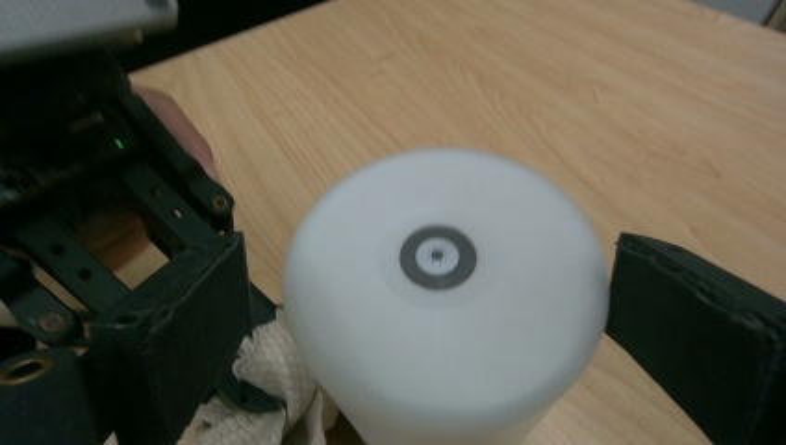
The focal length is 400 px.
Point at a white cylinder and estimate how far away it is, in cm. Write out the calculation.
Location: (445, 284)
Opposite edges: (284, 296), (607, 296)
Span in pixels = 607 - 284 = 323 px
Actual span: about 7.4 cm
Distance from the camera = focal length * actual span / span in pixels = 400 * 7.4 / 323 = 9.2 cm
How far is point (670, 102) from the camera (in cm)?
30.5
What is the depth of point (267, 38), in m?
0.433
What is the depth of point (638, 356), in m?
0.082
